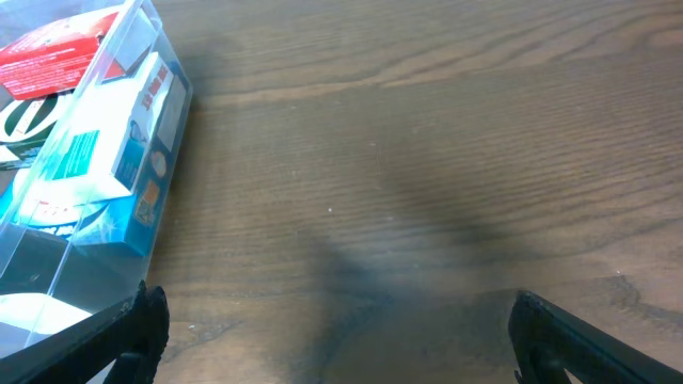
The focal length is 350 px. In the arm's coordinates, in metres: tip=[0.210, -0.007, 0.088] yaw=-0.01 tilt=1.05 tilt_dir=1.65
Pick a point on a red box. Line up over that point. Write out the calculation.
Red box: at (46, 59)
Spot straight below the gripper: (367, 372)
Error right in the image ≈ -0.199 m
Error up in the image ≈ 0.173 m
Image right, in the arm's axes = (cos(yaw), sin(yaw)) = (cos(-0.01), sin(-0.01)) = (1.000, -0.010)
Image up, in the arm's axes = (-sin(yaw), cos(yaw)) = (0.010, 1.000)
Move = error right * image right + error up * image up = -0.199 * (1.000, -0.010) + 0.173 * (0.010, 1.000) = (-0.197, 0.175) m
New position = tip + move = (0.210, -0.007) + (-0.197, 0.175) = (0.013, 0.168) m
Length of the move = sqrt((-0.197)^2 + 0.175^2) = 0.264 m
Lined up to begin with (within 0.02 m)? 0.264 >= 0.02, so no
